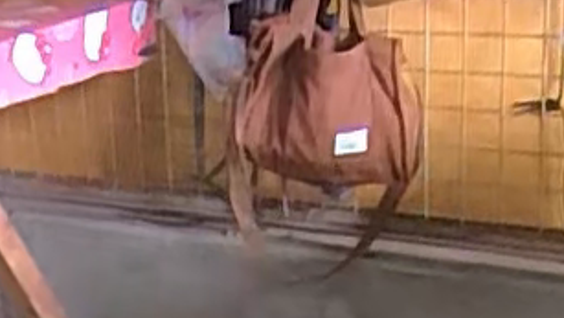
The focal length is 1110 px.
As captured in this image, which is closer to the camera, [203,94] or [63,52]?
[63,52]

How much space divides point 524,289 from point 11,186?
89.1cm

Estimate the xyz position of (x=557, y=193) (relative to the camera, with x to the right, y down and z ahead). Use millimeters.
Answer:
(387, 49, 1610)

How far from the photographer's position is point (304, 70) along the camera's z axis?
1.513 m

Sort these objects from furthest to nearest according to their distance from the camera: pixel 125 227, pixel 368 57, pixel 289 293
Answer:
pixel 125 227, pixel 289 293, pixel 368 57

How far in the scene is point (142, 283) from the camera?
1838 mm

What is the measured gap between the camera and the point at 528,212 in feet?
5.361

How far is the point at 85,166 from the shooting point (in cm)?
193.9

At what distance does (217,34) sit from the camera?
171.3 cm

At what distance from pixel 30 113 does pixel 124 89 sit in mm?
220

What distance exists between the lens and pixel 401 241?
1.694m

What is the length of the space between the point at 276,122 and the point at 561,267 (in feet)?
1.471

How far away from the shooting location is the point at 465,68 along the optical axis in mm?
1605

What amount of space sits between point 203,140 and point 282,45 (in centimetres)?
40.1

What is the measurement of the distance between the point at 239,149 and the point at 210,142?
0.200 meters

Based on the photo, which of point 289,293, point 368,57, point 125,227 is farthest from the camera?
point 125,227

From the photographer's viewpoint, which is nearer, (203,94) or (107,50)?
(107,50)

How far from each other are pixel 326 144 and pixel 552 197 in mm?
334

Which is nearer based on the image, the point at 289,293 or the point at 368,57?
the point at 368,57

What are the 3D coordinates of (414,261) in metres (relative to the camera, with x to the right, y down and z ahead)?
(0.198, 0.155, 1.701)

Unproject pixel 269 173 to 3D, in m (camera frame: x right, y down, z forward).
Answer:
(-0.020, 0.022, 1.686)

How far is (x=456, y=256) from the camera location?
1.675 metres

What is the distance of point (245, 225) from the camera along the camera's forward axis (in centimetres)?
180.7
